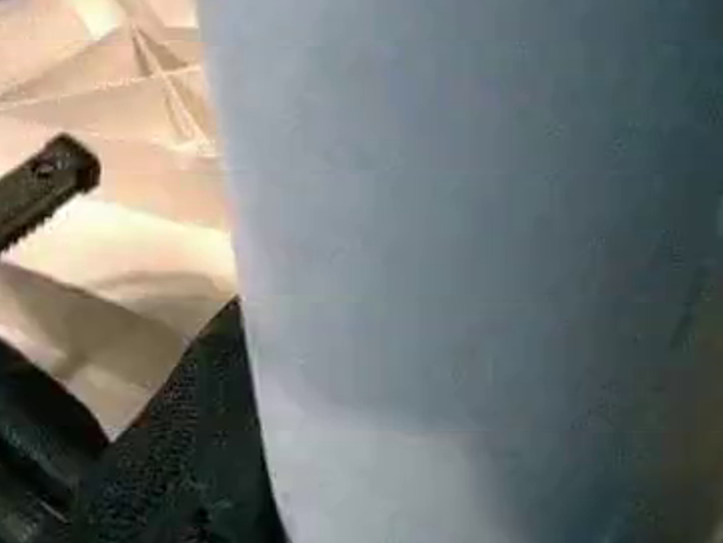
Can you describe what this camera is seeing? A large, smooth, grey-blue surface fills most of the view, close to the camera and blurry. On the left is a brightly lit cream-coloured surface with raised ribs, and dark parts that look like pieces of the gripper reach in from the left and bottom edges.
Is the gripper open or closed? Can't tell from this view
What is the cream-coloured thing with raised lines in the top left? It looks like a pale surface with raised ribs that cross each other, but it's not clear what it belongs to.
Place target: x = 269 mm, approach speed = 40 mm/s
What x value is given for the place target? The x value given for the place target is 269 mm.
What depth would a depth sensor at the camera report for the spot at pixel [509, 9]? 1.6 inches
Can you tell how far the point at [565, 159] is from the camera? 1.7 inches
